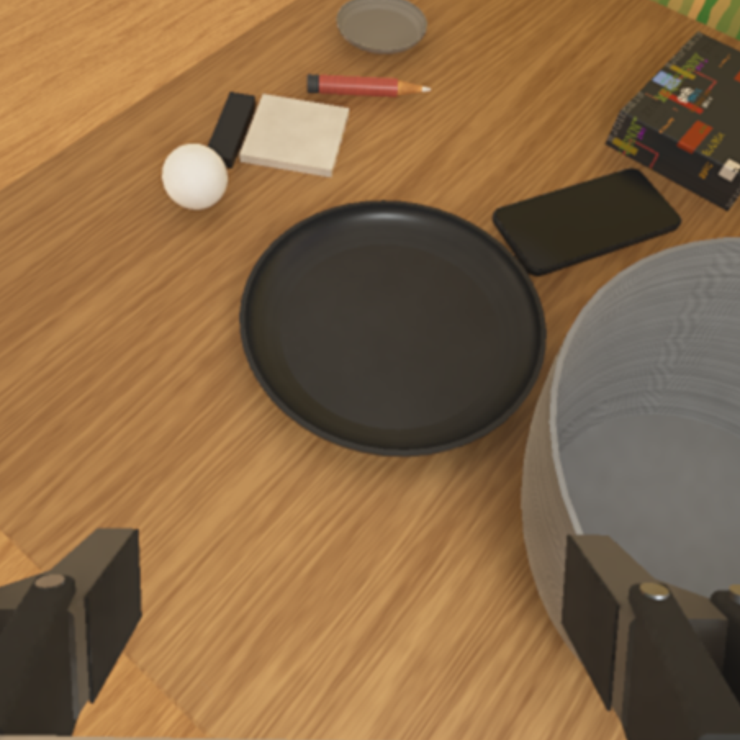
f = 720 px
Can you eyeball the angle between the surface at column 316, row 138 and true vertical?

Approximately 90°

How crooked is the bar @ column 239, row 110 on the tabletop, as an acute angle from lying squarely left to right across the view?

Approximately 81°

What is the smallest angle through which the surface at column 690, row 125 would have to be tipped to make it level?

Approximately 0°

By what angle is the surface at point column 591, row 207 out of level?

Approximately 0°

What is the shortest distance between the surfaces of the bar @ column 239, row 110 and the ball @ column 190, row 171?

Approximately 1.6 centimeters

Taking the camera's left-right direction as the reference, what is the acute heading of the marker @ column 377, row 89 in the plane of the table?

Approximately 0°

